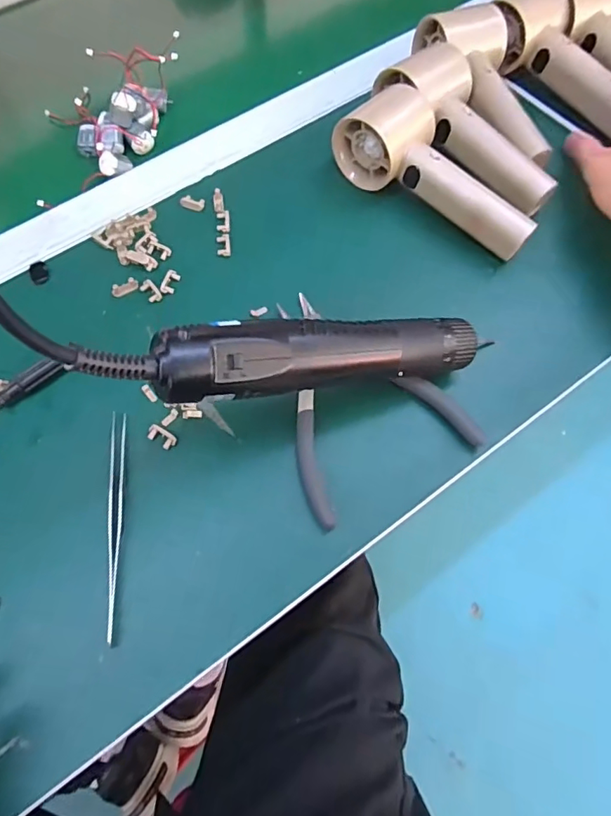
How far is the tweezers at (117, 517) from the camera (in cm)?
29.8
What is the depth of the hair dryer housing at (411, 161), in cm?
38.4
